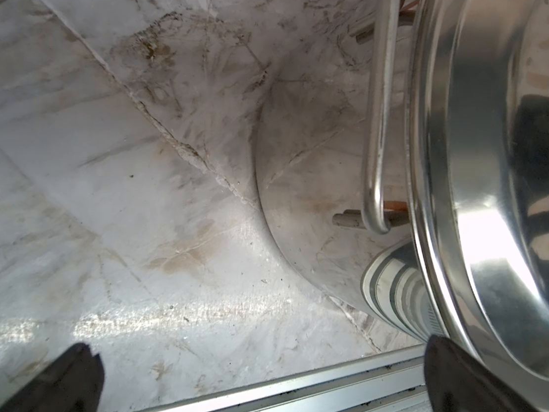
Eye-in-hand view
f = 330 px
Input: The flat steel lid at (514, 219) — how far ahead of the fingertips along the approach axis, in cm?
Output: Approx. 5 cm.
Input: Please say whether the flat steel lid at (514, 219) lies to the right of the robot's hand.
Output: Yes.
